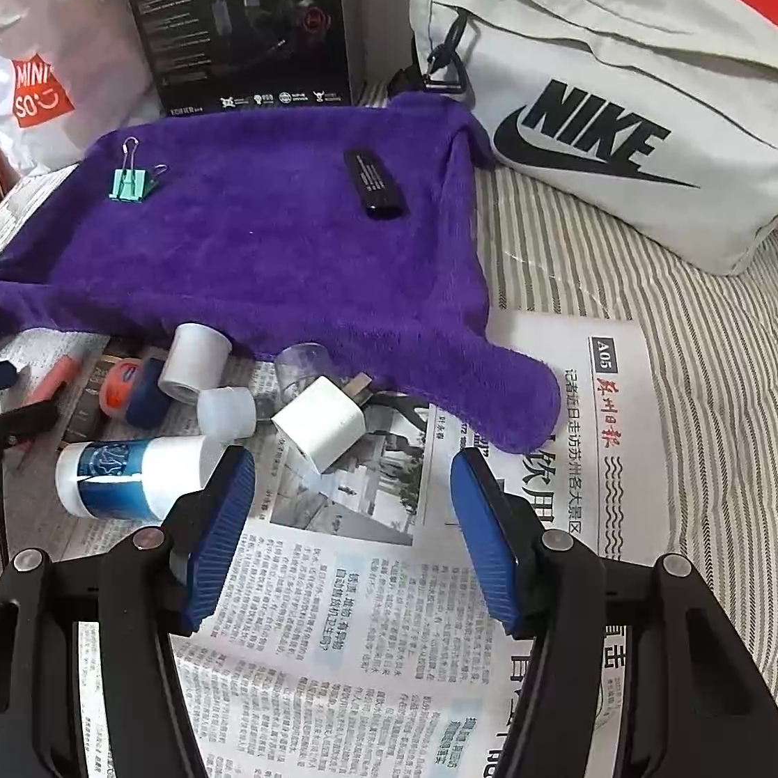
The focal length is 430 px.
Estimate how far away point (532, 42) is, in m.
0.204
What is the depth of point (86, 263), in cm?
27.1
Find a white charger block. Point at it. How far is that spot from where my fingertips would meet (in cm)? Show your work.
Where the fingertips would meet: at (356, 465), depth ≈ 12.9 cm
White charger block: at (322, 424), depth ≈ 16.5 cm
Forward = object depth - fingertip depth = 16.5 - 12.9 = 3.6 cm
Right of the fingertips ≈ -1.3 cm
Down from the fingertips ≈ -0.7 cm
Distance = √(forward² + right² + down²) = √(3.6² + (-1.3)² + (-0.7)²) = 3.9 cm
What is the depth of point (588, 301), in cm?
21.9
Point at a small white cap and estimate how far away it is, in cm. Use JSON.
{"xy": [226, 411], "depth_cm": 17.6}
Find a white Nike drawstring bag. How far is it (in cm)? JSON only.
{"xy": [616, 78], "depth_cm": 18.3}
